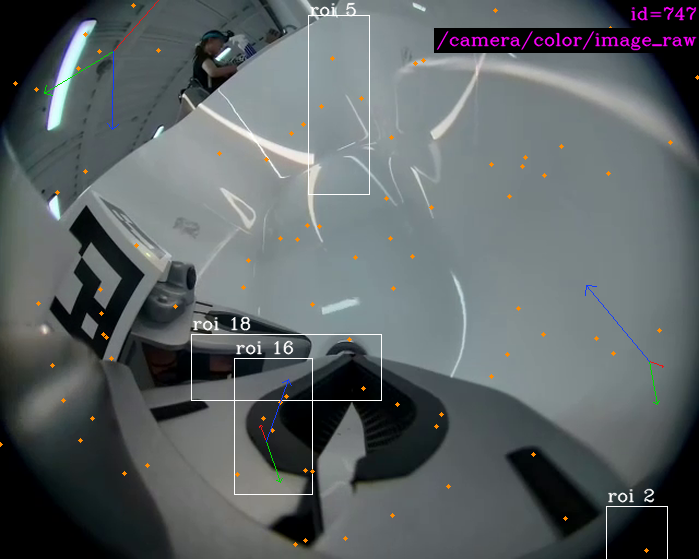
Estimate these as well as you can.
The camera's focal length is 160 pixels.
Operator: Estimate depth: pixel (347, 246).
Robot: 276 mm
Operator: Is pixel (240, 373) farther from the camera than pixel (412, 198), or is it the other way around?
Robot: pixel (412, 198)
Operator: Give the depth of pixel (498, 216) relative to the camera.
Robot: 172 mm
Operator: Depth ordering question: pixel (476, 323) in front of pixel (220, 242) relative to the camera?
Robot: yes
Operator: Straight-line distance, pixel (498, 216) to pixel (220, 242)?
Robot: 523 mm
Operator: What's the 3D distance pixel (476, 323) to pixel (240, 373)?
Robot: 211 mm
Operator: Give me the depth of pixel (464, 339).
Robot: 146 mm
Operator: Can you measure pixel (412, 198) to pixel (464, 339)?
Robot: 229 mm
